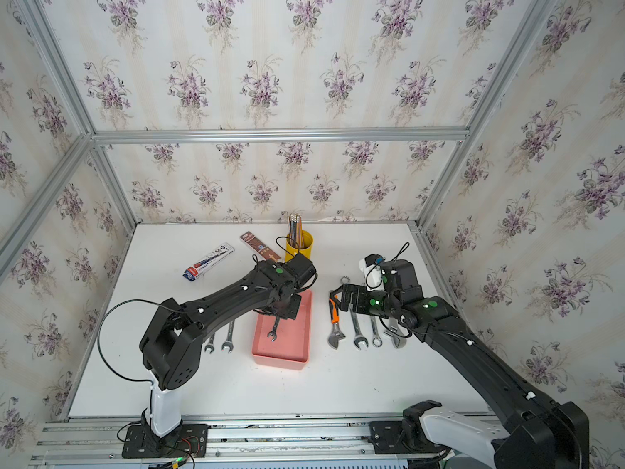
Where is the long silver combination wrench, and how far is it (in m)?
(360, 338), 0.919 m
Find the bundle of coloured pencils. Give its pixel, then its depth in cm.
(296, 224), 101.5 cm
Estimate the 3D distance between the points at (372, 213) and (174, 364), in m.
1.032
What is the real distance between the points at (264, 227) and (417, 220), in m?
0.640
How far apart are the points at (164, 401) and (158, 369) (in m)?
0.109
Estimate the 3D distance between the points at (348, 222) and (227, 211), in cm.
49.9
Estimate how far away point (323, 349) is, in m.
0.904
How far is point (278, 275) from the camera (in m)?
0.615
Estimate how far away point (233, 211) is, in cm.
122.6
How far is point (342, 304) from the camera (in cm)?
72.2
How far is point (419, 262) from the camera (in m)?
1.121
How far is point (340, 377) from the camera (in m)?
0.850
